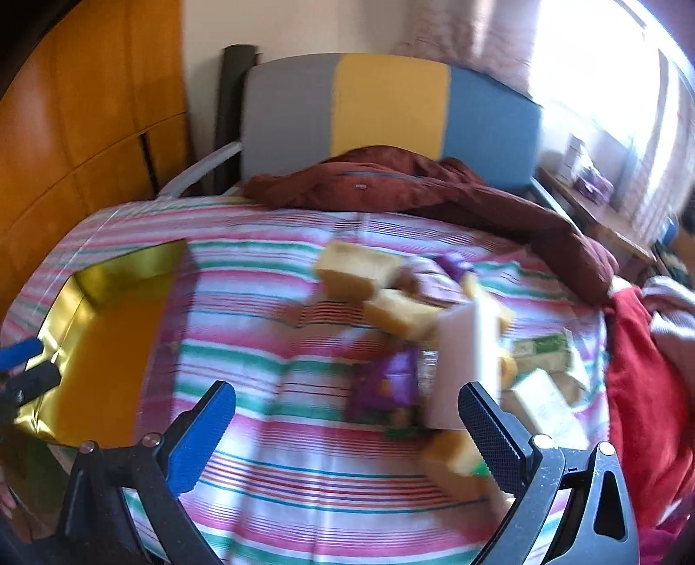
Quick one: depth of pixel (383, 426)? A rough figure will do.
roughly 0.21 m

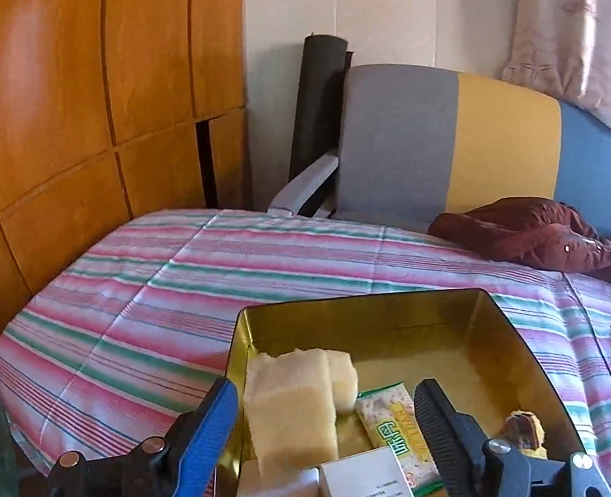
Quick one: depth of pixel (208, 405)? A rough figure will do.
roughly 0.09 m

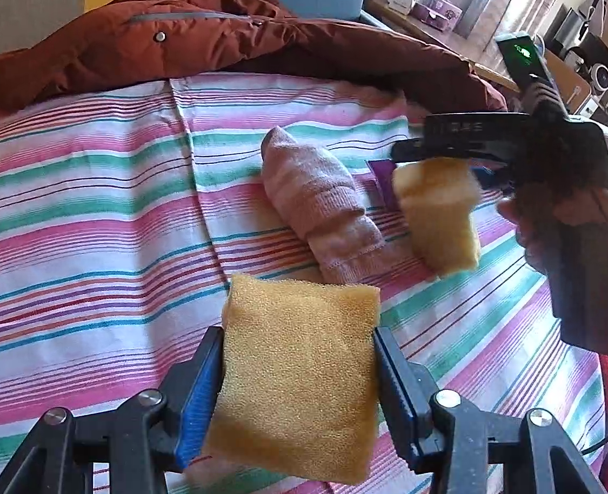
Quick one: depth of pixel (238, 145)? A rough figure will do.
roughly 0.25 m

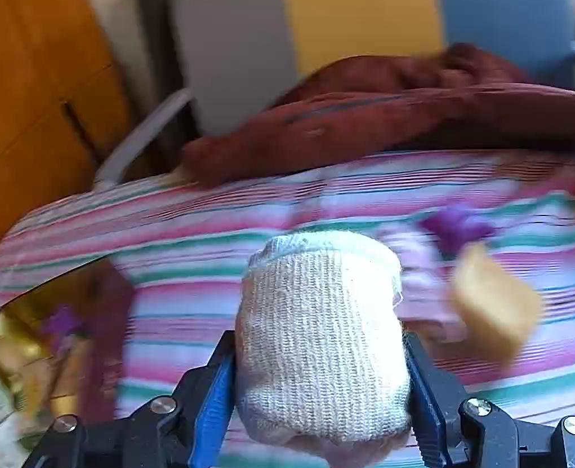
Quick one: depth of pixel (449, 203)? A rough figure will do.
roughly 0.32 m

